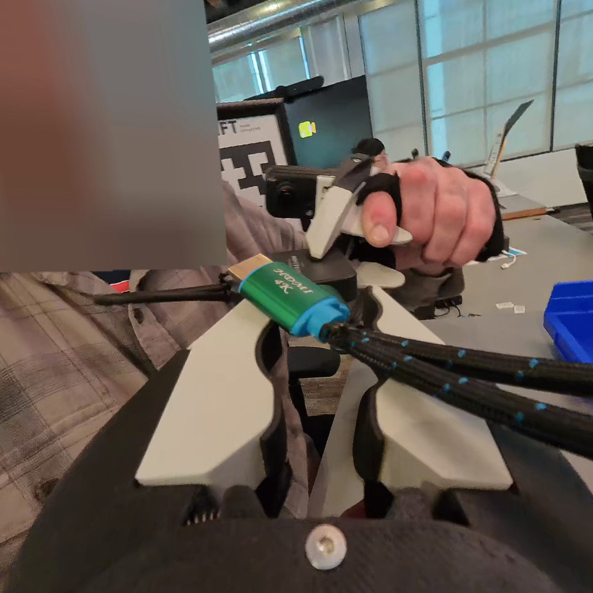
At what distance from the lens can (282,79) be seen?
4.887 metres

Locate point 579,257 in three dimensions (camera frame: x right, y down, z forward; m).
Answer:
(0.908, -0.123, 0.996)

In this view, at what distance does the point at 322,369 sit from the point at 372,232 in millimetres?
407

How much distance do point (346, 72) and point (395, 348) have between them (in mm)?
5211

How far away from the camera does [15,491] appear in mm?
229

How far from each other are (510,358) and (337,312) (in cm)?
4.9

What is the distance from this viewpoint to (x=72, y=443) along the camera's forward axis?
0.815 feet

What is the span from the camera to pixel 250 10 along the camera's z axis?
13.446 ft

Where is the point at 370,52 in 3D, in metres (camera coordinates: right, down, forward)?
(1.004, -3.172, 4.521)

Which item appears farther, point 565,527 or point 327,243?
point 327,243

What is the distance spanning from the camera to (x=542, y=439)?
5.4cm

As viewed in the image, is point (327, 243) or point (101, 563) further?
point (327, 243)

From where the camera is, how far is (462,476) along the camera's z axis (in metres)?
0.059

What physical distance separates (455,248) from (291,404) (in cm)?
30.0

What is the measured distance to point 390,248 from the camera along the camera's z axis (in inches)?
10.23

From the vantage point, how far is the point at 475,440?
0.065 m

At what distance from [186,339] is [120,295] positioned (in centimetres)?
15.8

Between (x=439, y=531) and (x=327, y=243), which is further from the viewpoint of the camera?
(x=327, y=243)

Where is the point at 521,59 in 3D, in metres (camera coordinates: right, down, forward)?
(2.776, -2.874, 4.040)

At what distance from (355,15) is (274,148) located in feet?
16.231

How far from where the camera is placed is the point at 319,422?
21.08 inches
